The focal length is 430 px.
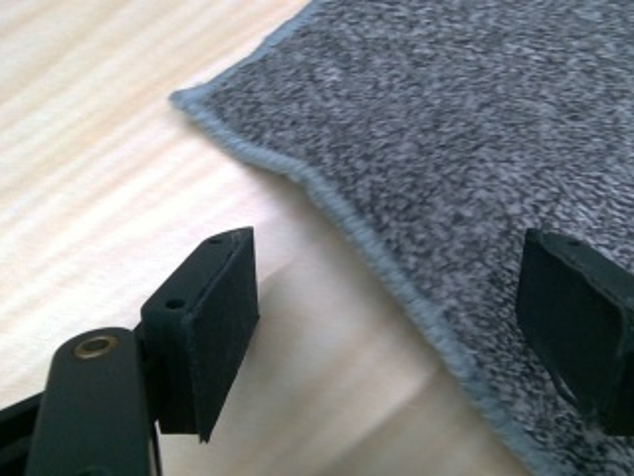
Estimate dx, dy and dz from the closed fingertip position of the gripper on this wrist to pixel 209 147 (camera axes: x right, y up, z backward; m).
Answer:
(-0.050, 0.034, -0.016)

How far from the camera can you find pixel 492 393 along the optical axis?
0.083 meters

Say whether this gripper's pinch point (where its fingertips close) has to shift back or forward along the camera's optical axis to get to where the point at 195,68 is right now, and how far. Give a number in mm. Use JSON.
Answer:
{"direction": "forward", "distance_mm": 27}

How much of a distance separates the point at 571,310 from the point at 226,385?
63 mm

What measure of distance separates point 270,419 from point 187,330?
46mm

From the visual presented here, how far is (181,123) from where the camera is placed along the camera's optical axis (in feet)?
0.434

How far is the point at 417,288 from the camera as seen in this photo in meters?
0.093

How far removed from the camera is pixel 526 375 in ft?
0.273

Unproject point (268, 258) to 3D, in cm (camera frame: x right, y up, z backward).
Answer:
(-1.2, -0.5, -11.5)

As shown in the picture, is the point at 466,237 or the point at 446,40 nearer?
the point at 466,237

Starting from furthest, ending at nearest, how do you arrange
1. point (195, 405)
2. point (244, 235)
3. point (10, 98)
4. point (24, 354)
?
point (10, 98)
point (24, 354)
point (244, 235)
point (195, 405)

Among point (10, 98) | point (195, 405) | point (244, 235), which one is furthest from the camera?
point (10, 98)

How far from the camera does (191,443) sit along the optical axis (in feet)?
0.329

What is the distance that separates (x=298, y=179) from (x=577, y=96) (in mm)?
79

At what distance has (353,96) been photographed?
0.114 meters

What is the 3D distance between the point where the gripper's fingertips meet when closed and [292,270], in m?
0.025

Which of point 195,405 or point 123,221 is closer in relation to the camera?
point 195,405

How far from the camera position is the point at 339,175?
0.337 feet

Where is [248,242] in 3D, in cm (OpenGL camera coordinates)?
(-1.4, -0.1, -8.9)

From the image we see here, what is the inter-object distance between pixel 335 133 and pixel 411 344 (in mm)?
56

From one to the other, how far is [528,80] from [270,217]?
80mm

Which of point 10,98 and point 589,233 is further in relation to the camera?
point 10,98

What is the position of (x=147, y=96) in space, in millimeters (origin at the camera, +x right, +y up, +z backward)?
(-52, 44, -137)

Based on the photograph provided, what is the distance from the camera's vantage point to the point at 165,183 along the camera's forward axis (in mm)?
125

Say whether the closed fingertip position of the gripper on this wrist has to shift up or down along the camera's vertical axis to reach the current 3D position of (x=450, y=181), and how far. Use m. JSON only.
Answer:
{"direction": "up", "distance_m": 0.021}

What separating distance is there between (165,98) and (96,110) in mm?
21

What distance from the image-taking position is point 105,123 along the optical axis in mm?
134
